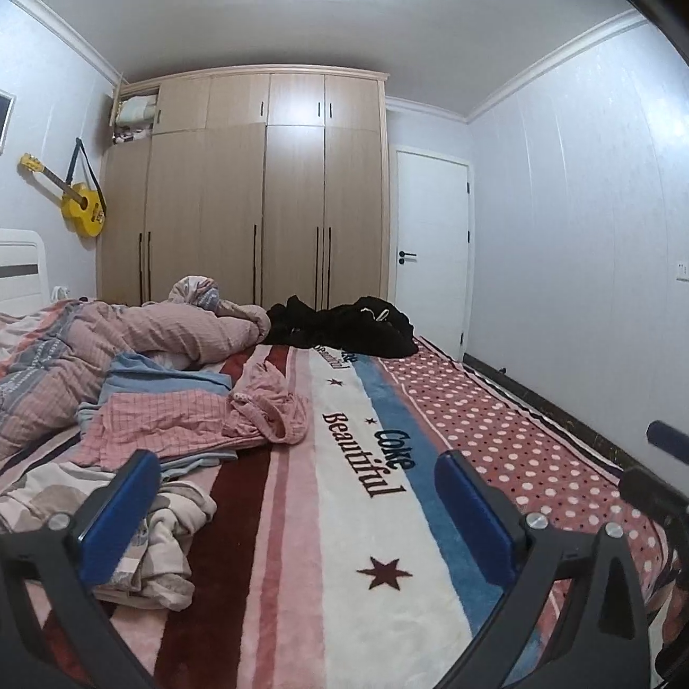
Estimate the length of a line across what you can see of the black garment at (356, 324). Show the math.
Actual span ≈ 59.9 cm
Opposite edges: (268, 314), (412, 331)
Apparent span = sqrt((412 - 268)^2 + (331 - 314)^2) = 145 px
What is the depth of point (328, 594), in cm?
26.2
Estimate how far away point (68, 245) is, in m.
1.685
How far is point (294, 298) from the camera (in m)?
1.347
